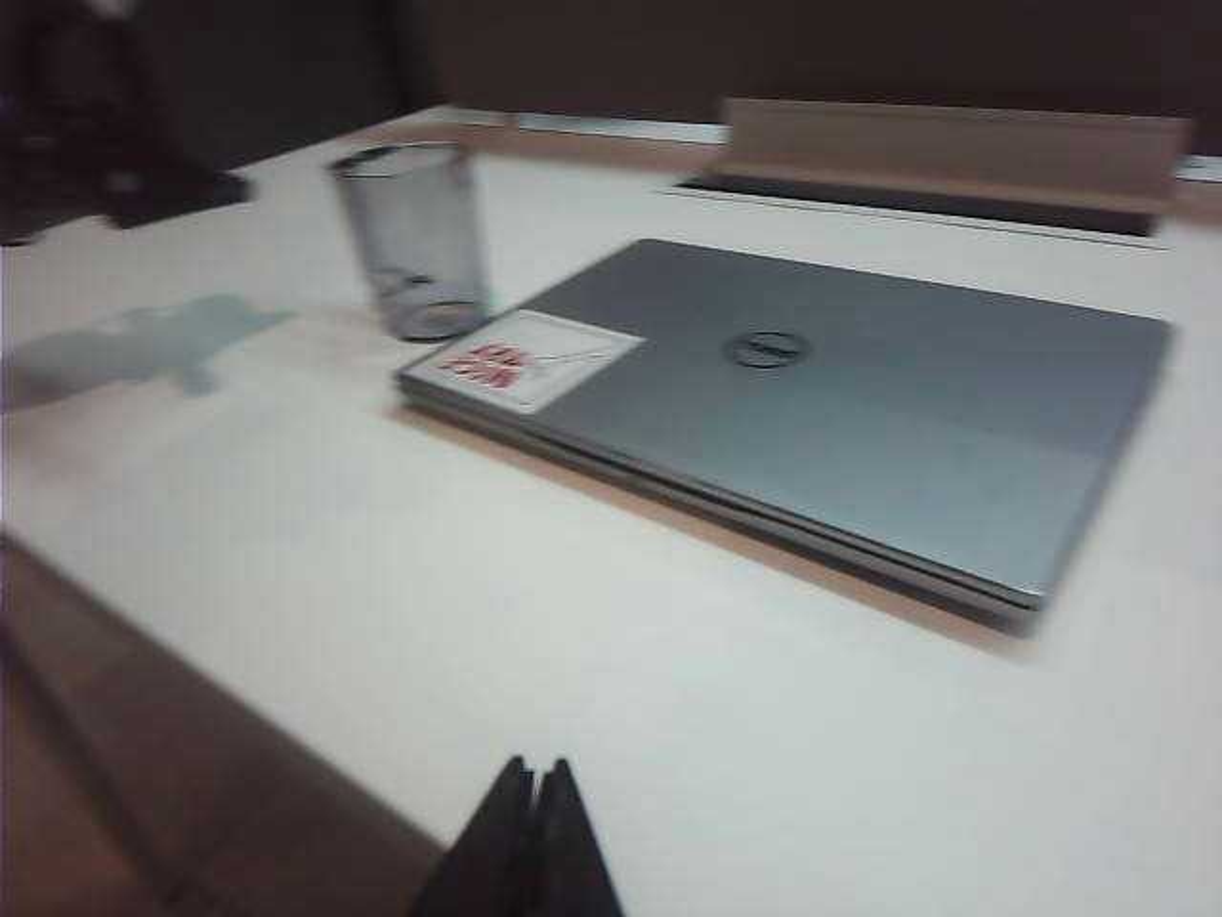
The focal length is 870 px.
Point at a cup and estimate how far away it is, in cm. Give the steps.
Pixel: (409, 191)
Opposite edges: (361, 258), (476, 220)
Apparent span = √((476 − 361)² + (258 − 220)²) = 121 px
Real span ≈ 7.1 cm
Depth = focal length × real span ÷ apparent span = 870 × 7.1 ÷ 121 = 51.0 cm
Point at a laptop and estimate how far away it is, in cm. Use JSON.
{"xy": [923, 434], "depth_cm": 36.0}
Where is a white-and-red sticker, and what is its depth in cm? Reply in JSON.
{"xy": [527, 358], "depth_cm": 45.7}
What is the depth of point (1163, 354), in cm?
39.7
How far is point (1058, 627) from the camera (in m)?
0.292
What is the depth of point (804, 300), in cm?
48.1
